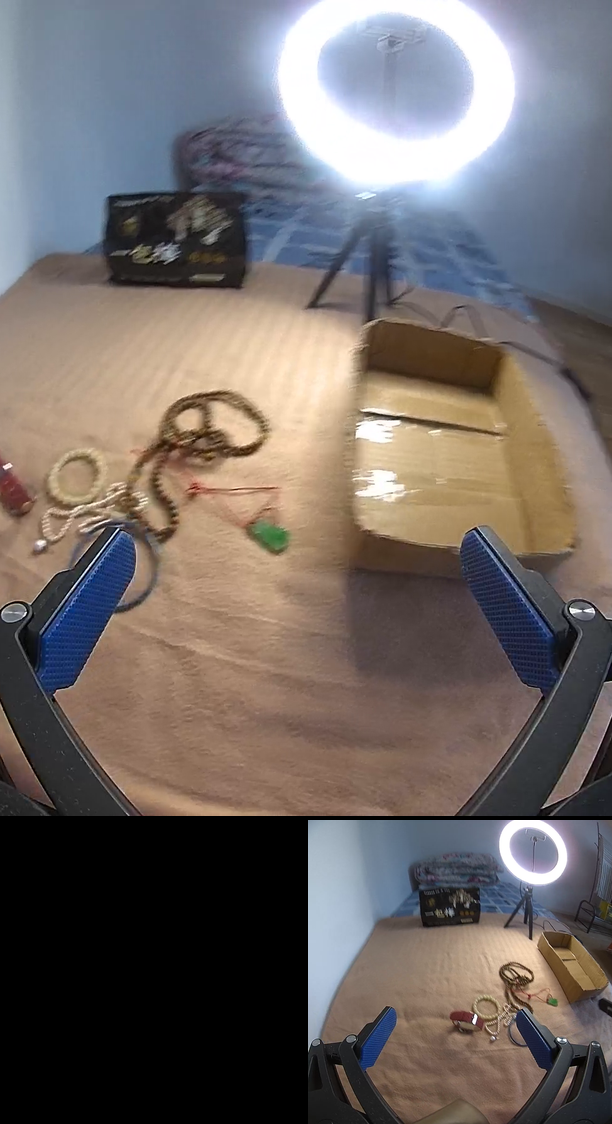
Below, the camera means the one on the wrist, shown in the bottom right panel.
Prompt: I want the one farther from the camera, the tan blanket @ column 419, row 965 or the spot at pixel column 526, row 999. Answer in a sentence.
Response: Checking the tan blanket @ column 419, row 965 against the spot at pixel column 526, row 999, the farther from the camera turns out to be the tan blanket @ column 419, row 965.

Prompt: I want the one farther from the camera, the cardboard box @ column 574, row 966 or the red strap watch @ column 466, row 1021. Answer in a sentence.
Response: Checking the cardboard box @ column 574, row 966 against the red strap watch @ column 466, row 1021, the farther from the camera turns out to be the cardboard box.

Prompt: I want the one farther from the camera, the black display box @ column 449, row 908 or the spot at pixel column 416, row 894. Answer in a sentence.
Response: Checking the black display box @ column 449, row 908 against the spot at pixel column 416, row 894, the farther from the camera turns out to be the spot at pixel column 416, row 894.

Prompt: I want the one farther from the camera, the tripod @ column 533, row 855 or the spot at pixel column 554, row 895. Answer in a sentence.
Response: Checking the tripod @ column 533, row 855 against the spot at pixel column 554, row 895, the farther from the camera turns out to be the spot at pixel column 554, row 895.

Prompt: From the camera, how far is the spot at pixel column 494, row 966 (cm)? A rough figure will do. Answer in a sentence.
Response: Looking through the camera, the spot at pixel column 494, row 966 is about 39cm away.

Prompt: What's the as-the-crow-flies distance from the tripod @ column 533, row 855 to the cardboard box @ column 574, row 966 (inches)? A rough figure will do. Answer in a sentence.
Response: The straight-line distance between the tripod @ column 533, row 855 and the cardboard box @ column 574, row 966 is 16in.

